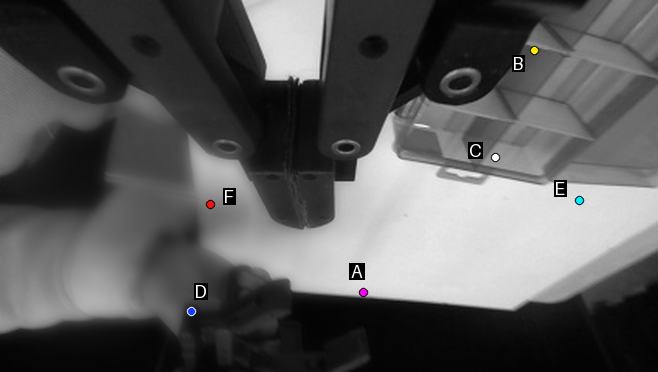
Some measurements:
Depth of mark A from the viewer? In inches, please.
approximately 20.6 in
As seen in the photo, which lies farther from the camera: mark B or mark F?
mark F
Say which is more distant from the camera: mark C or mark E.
mark E
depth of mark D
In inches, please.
approximately 8.4 in
